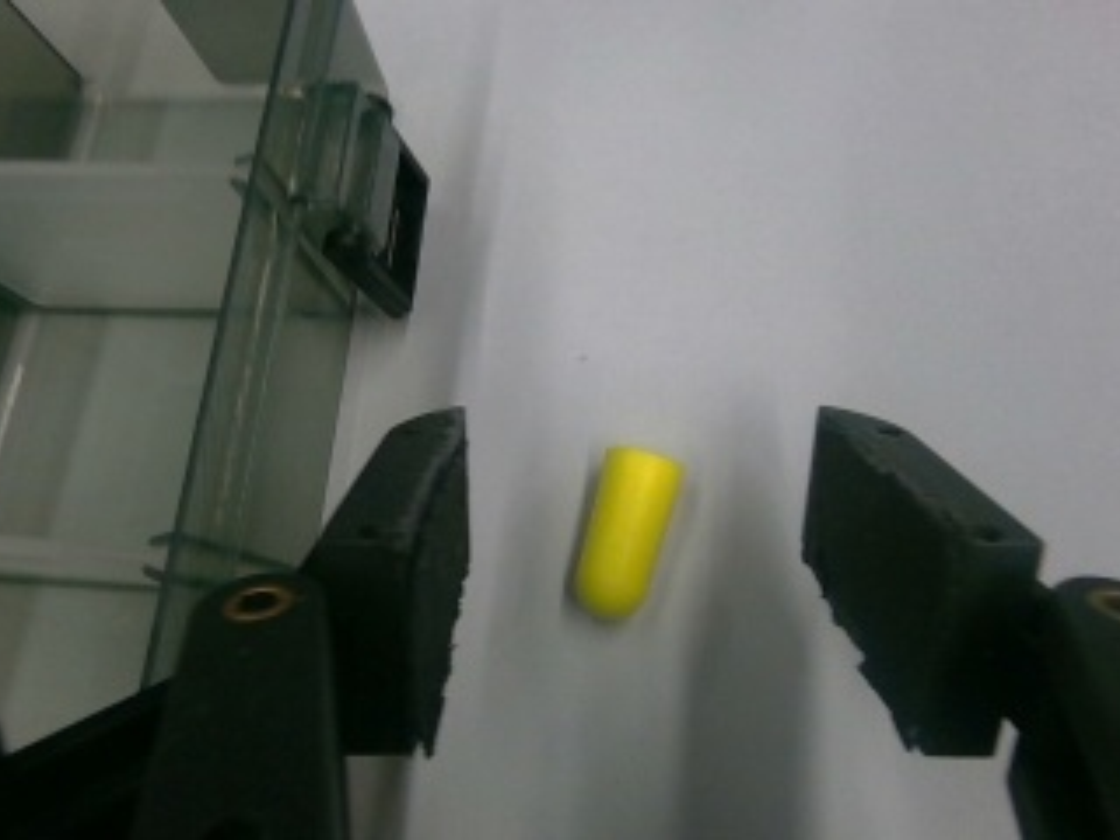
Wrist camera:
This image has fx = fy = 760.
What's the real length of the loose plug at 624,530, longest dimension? 2.5 centimeters
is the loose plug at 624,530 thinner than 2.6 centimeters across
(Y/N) Y
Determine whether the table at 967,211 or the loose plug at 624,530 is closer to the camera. the loose plug
